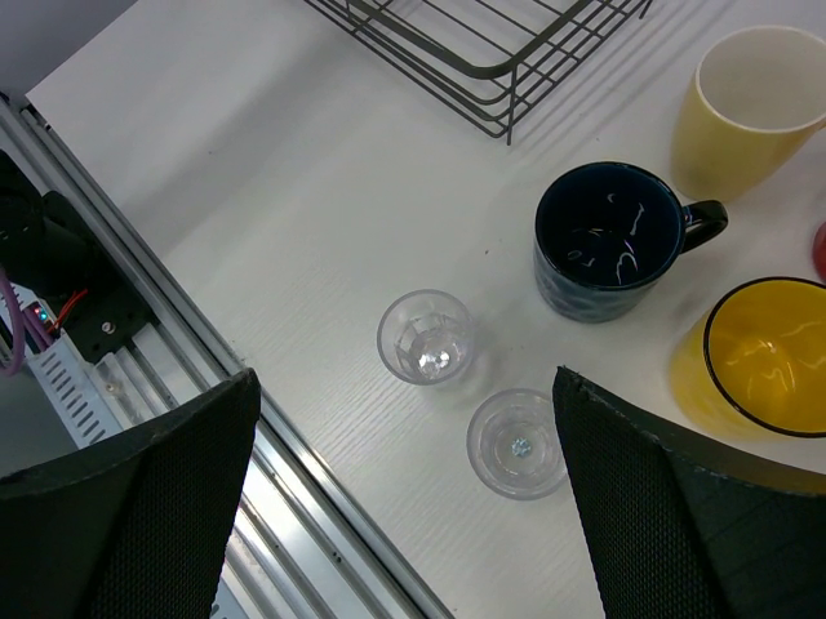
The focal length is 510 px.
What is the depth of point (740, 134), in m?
0.300
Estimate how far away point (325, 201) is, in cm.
45.3
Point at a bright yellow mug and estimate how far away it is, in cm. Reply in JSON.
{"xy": [750, 364], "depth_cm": 34.0}
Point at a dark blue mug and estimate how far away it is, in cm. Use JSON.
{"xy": [614, 226], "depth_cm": 36.1}
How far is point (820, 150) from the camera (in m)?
0.384
